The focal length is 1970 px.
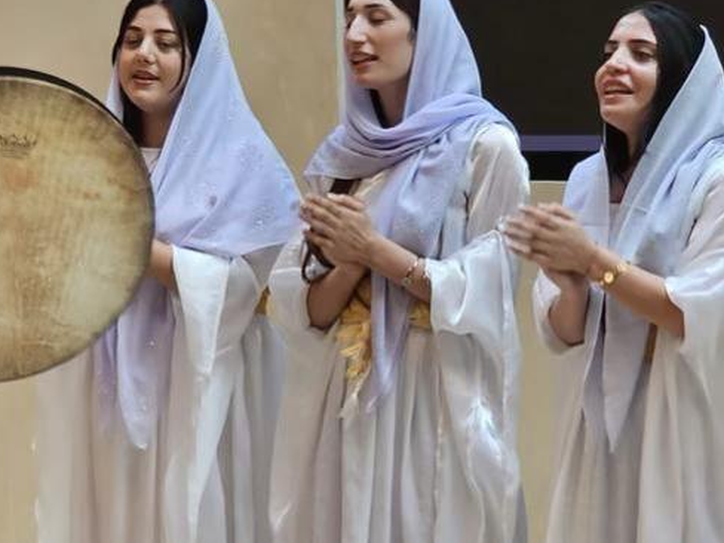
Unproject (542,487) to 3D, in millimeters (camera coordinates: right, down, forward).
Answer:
(497, 595, 5428)

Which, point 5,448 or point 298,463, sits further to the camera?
point 5,448

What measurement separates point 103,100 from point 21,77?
213cm

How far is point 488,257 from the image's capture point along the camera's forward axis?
421 cm

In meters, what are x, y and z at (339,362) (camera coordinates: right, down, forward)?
(-0.05, 0.20, 4.37)

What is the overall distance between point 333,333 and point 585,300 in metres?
0.59

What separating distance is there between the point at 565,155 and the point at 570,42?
1.03ft

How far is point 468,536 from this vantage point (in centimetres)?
426

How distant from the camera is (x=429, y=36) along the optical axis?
170 inches

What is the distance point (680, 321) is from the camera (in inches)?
157

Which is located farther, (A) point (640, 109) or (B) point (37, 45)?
(B) point (37, 45)

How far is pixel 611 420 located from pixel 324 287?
696mm

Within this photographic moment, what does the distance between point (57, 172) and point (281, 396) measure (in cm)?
125

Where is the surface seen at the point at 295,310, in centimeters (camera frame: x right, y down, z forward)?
(-15, 9, 439)

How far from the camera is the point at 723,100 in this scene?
4118 millimetres

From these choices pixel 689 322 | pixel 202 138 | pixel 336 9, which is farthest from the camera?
pixel 336 9

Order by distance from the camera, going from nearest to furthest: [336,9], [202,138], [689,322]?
[689,322], [202,138], [336,9]

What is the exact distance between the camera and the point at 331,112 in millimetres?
5550

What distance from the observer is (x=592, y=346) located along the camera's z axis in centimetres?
416

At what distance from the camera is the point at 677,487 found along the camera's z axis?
159 inches

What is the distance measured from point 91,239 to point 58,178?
14cm

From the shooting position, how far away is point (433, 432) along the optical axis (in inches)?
169

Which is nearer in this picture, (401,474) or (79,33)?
(401,474)
